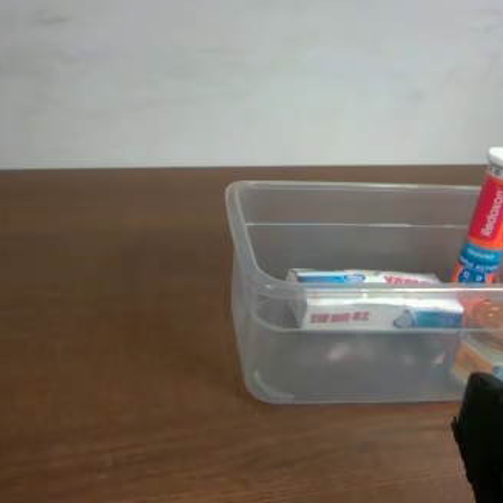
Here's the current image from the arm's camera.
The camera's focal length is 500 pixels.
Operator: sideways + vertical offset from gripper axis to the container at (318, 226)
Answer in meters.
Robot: right 0.074; down 0.097
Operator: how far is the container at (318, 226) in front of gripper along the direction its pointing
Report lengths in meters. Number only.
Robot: 0.275
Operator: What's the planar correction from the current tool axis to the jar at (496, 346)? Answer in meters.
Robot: right 0.166; down 0.126
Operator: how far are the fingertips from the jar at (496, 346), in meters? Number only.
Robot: 0.268
